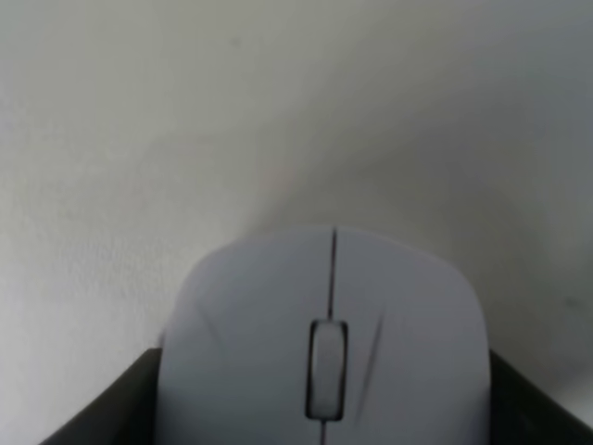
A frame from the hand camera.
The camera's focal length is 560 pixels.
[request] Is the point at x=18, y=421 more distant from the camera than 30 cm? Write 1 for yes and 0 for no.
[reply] 0
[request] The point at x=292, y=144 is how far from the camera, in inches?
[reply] 5.3 in.
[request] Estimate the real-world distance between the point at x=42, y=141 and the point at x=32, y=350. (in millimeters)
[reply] 58 mm.
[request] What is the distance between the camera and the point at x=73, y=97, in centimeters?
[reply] 13.4 cm.
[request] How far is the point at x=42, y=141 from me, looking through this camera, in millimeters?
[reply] 138 mm.
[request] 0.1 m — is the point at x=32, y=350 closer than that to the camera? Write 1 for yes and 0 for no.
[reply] 0
